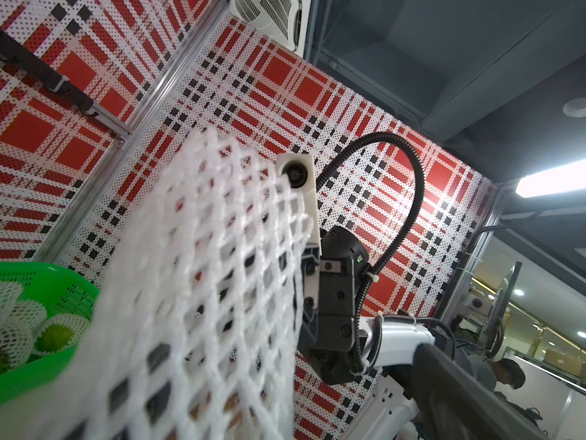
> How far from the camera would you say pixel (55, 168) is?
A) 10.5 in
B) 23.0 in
B)
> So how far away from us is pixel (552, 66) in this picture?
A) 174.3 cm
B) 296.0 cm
A)
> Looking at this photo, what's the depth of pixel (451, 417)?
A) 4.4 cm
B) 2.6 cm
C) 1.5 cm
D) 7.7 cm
D)
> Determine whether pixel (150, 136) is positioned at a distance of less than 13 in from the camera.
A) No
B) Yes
A)
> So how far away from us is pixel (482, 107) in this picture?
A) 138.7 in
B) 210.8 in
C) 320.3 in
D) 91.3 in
D)
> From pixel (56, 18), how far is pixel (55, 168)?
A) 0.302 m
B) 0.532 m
A)
